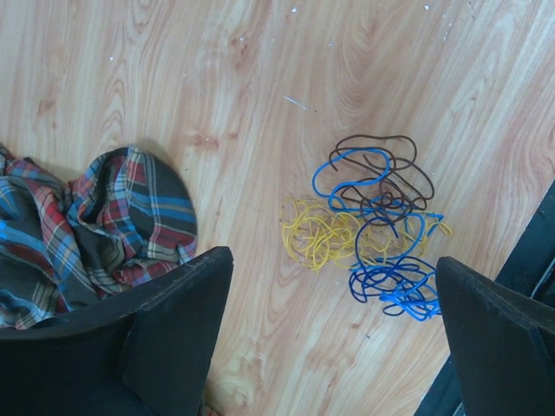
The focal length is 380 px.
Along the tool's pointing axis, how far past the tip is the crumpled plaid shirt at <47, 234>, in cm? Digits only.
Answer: 11.2
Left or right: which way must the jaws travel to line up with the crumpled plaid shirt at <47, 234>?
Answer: left
